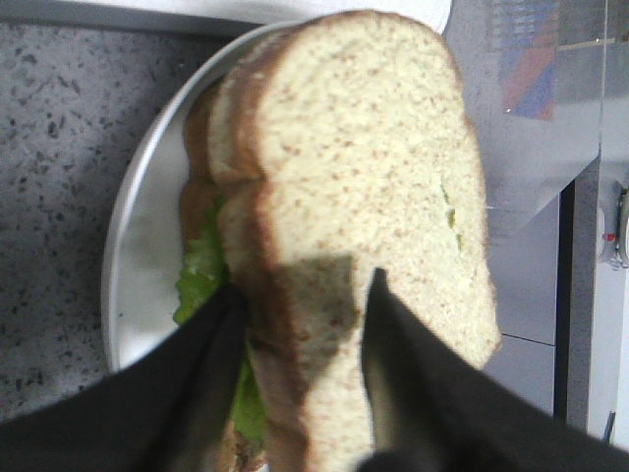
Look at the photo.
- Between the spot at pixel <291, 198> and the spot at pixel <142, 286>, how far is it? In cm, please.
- 5.9 cm
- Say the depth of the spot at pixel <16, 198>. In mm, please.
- 123 mm
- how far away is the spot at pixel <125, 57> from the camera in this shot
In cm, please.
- 14.3 cm
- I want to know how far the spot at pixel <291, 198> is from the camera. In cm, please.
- 11.7 cm
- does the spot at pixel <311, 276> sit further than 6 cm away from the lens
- yes
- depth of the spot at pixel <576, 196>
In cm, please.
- 88.7 cm
